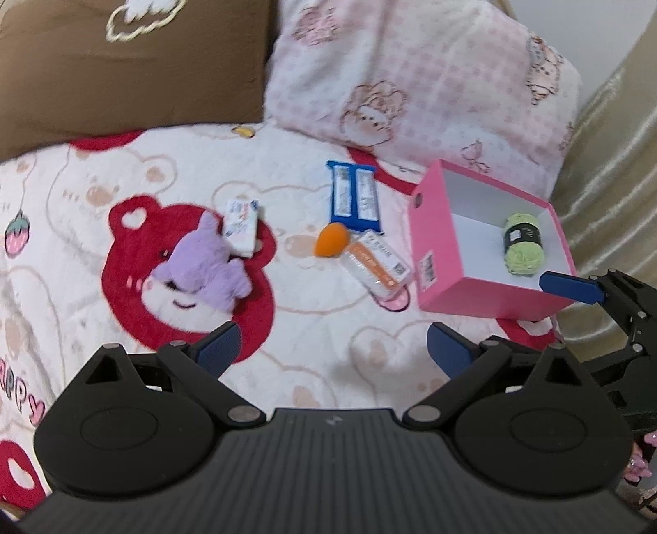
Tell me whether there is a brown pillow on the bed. Yes, there is.
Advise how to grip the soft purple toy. Squeeze gently around its body.
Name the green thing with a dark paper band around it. It is a small ball of yarn.
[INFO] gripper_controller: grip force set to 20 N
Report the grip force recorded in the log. The grip force was set to 20 N.
